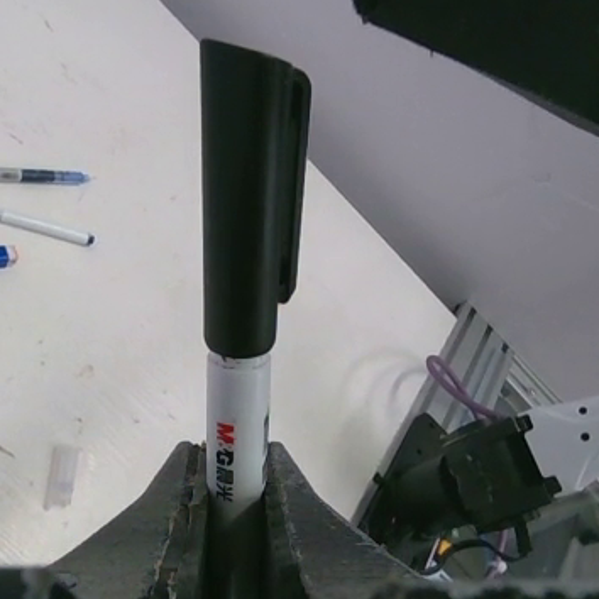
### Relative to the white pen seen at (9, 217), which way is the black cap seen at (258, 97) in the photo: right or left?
Right.

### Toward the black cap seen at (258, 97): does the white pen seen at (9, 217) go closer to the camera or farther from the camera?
Closer.

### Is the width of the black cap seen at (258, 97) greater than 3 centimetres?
No.

